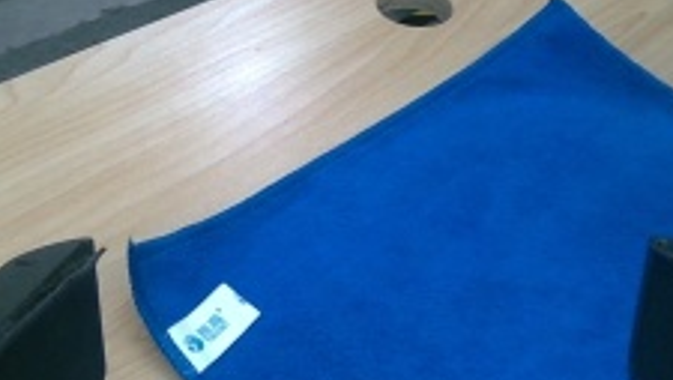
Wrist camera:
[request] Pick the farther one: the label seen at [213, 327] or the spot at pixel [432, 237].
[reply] The spot at pixel [432, 237]
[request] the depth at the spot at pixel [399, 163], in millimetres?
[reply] 322 millimeters
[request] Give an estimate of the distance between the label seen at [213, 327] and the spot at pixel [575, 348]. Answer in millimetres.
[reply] 141 millimeters
